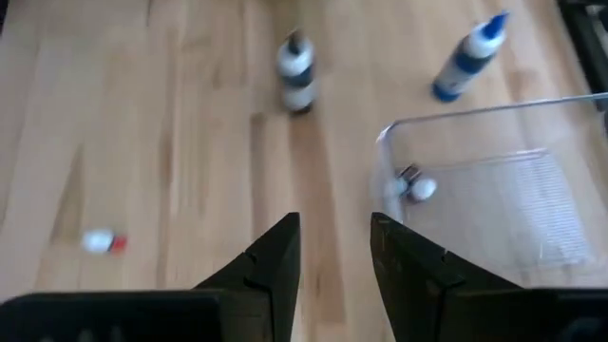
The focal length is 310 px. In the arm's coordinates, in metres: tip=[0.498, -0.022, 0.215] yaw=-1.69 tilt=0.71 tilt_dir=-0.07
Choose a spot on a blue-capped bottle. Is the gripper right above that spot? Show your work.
Blue-capped bottle: at (478, 47)
Spot straight below the gripper: (326, 264)
Offset right in the image ~ 0.140 m
Offset up in the image ~ 0.182 m
Image right, in the arm's axes = (cos(yaw), sin(yaw)) = (cos(-1.69), sin(-1.69)) = (-0.119, -0.993)
Image up, in the arm's axes = (-sin(yaw), cos(yaw)) = (0.993, -0.119)
Move = offset right * image right + offset up * image up = 0.140 * (-0.119, -0.993) + 0.182 * (0.993, -0.119) = (0.164, -0.161) m
New position = tip + move = (0.498, -0.022) + (0.164, -0.161) = (0.662, -0.183) m
Length of the move = sqrt(0.164**2 + (-0.161)**2) = 0.230 m
Lined up (within 0.02 m)? 0.230 >= 0.02, so no
